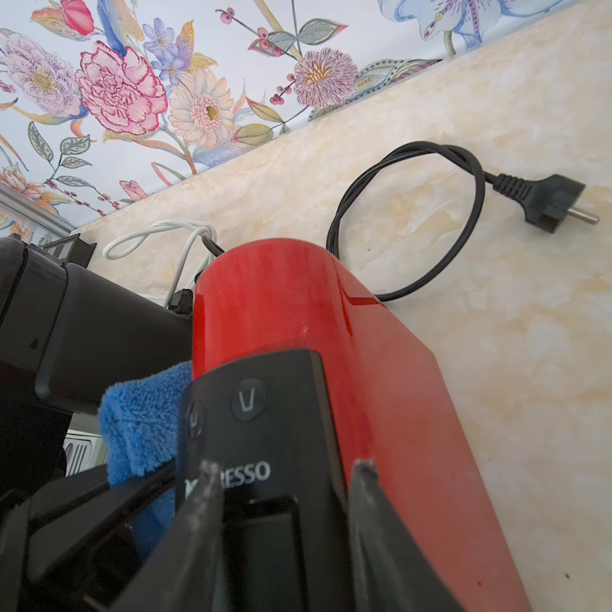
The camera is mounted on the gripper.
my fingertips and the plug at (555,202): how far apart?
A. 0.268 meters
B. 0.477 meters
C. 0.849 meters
A
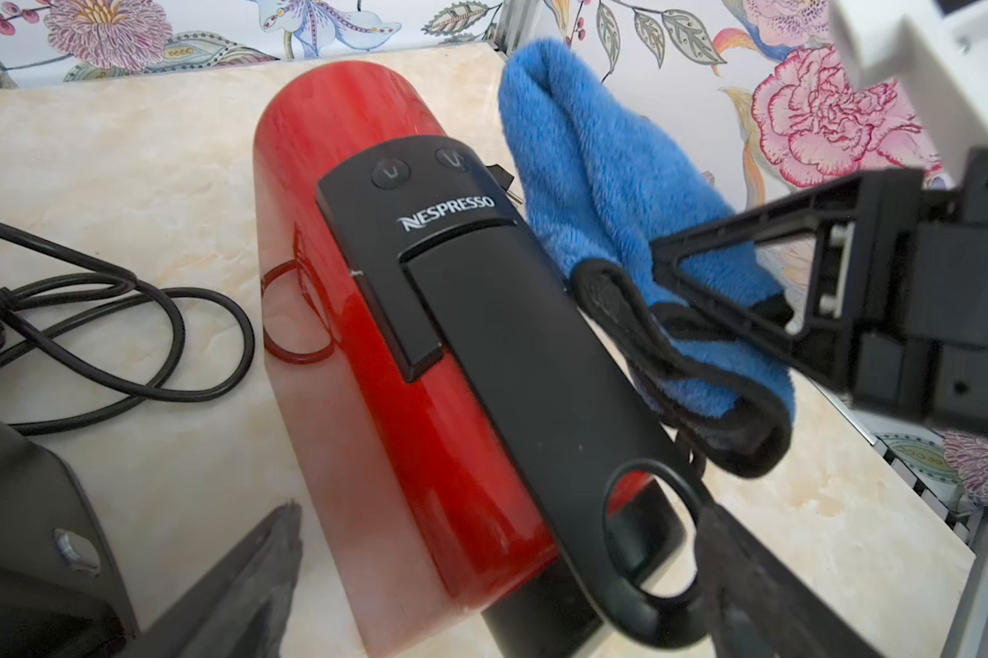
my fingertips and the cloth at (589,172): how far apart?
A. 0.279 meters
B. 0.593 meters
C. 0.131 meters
C
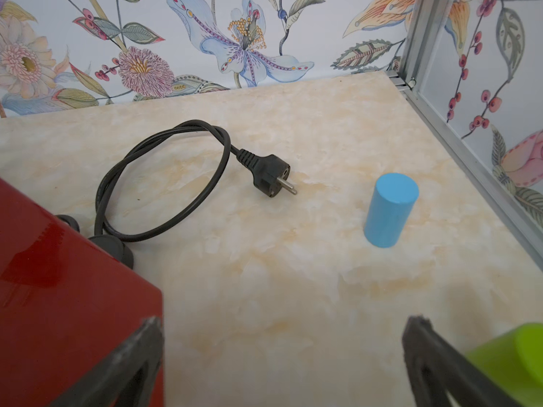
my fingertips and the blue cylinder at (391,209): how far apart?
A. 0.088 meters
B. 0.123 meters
B
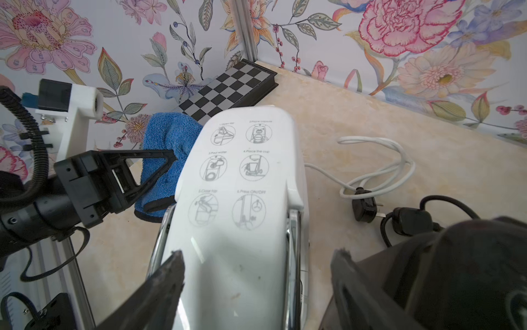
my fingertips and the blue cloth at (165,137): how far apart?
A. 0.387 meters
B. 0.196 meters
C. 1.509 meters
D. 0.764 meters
B
